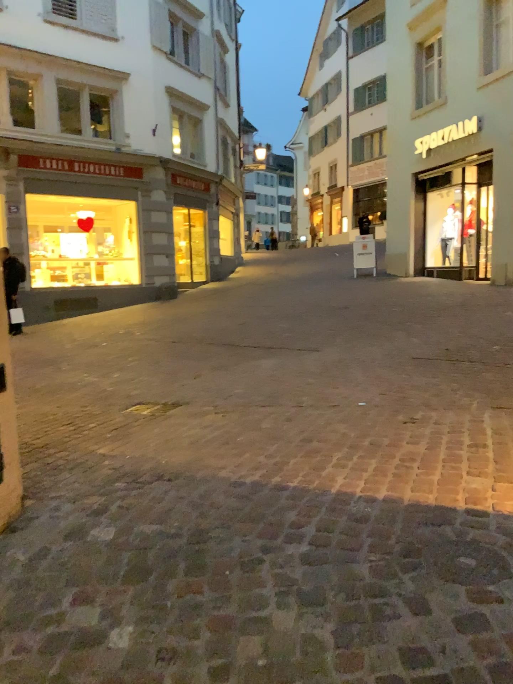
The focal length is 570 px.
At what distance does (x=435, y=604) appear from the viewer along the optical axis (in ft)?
6.00

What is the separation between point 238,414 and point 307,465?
133cm

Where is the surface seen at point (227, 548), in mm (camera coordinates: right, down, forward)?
(-112, 848, 2256)

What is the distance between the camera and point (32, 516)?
266 cm

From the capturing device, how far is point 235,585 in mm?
2002

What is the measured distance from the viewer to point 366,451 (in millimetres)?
3240

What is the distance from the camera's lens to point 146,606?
1923mm

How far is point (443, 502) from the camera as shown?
2.51m

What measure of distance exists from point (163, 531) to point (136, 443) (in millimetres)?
1378

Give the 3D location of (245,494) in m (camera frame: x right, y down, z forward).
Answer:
(-0.05, 0.78, 2.77)

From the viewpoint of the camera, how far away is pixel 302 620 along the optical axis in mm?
1800

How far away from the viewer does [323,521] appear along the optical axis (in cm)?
241

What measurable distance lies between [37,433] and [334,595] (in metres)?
2.91

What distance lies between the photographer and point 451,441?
3.31 m

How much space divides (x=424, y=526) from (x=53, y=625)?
1.43 metres

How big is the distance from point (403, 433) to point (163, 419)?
1.81 meters

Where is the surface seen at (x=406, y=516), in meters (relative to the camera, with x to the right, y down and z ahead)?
(0.64, 0.77, 2.41)
